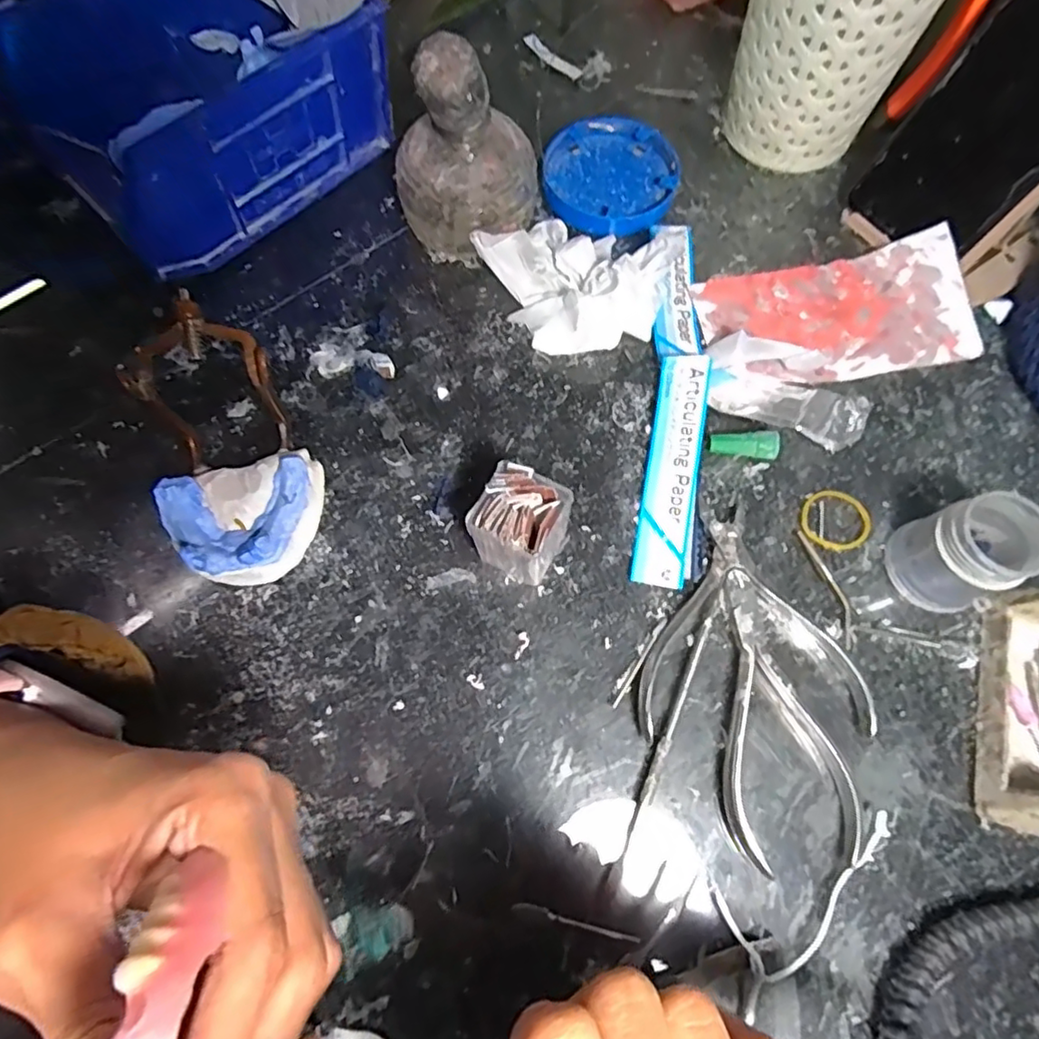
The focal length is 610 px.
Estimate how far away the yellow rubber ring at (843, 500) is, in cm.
29.9
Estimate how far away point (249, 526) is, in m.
0.271
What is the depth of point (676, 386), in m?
0.286
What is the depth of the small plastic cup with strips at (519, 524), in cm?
27.0
